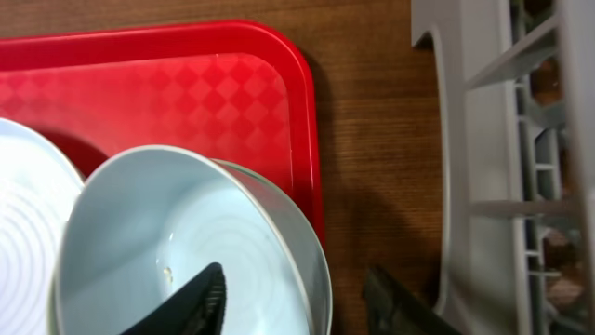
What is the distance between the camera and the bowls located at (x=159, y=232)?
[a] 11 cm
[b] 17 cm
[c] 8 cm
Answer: b
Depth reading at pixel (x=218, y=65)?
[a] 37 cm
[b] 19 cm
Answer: b
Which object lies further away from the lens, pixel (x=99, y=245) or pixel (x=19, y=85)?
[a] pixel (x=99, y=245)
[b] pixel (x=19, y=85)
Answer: b
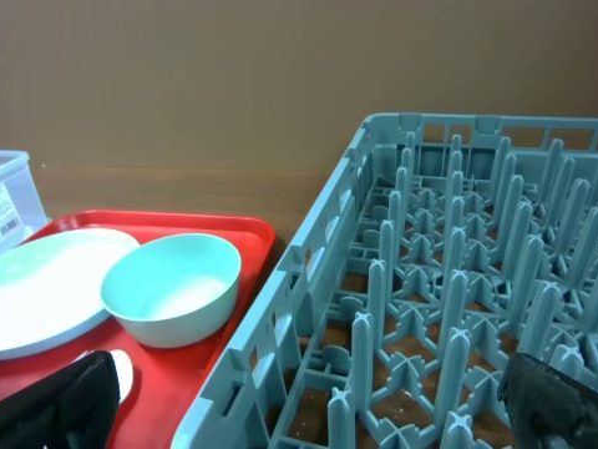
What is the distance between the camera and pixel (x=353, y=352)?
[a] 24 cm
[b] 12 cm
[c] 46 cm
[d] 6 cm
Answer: a
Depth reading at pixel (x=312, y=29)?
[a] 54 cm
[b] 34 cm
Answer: a
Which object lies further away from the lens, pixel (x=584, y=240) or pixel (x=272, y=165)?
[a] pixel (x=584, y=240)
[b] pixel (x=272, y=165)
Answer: b
